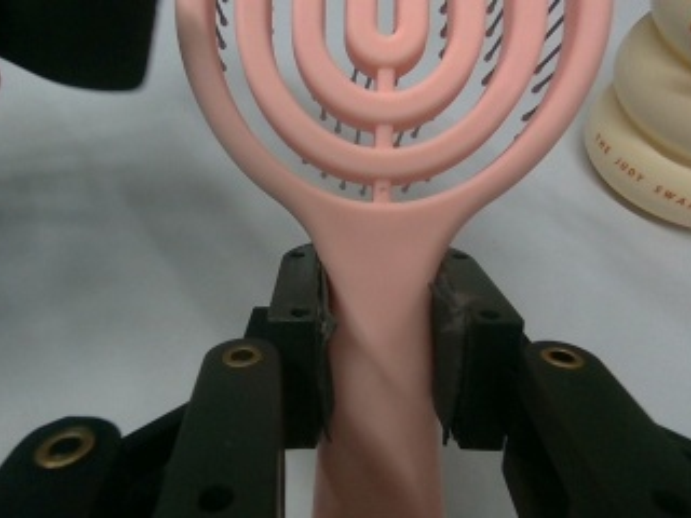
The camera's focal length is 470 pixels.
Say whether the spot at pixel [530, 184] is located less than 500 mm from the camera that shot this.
yes
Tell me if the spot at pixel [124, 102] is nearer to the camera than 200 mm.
no
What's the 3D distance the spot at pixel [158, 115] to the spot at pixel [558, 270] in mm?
226
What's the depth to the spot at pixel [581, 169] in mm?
239
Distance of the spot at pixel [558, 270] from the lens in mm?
203
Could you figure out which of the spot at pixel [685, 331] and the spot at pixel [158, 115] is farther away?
spot at pixel [158, 115]
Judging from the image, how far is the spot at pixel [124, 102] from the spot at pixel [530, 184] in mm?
234
